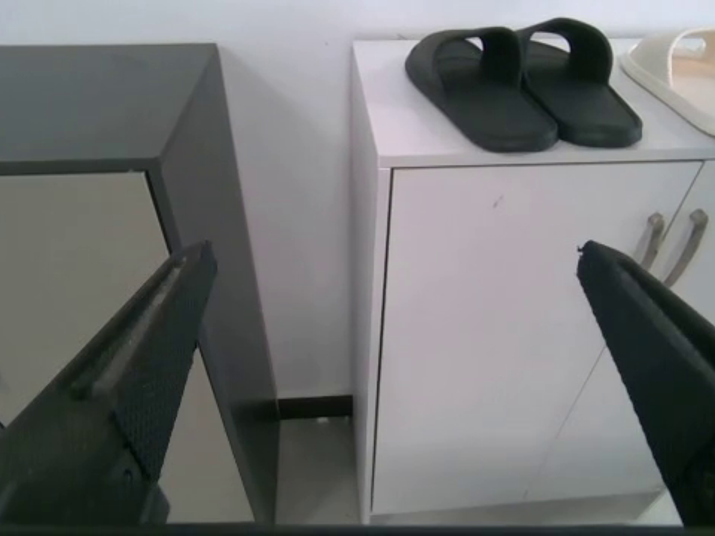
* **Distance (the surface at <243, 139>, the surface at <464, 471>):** 18 inches
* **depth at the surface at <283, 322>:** 28 inches
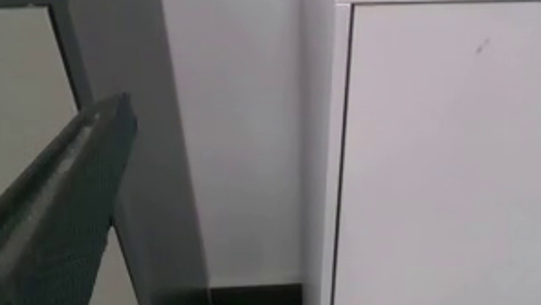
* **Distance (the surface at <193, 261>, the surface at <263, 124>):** 7 inches
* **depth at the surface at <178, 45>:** 23 inches
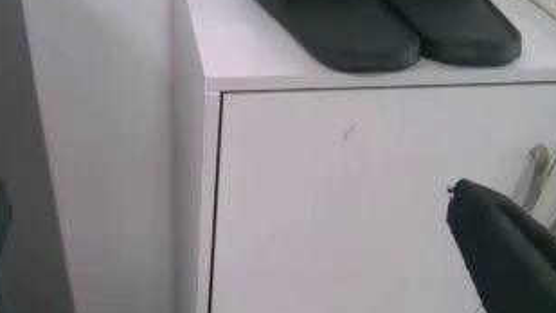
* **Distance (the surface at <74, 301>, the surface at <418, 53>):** 21 inches
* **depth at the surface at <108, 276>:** 27 inches
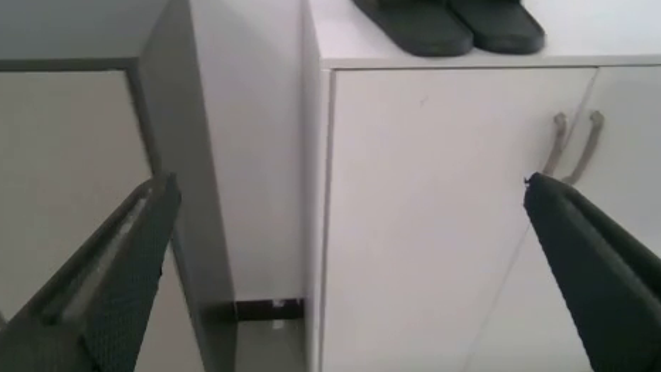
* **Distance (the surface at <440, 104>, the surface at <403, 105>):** 1 inch
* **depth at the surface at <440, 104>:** 14 inches
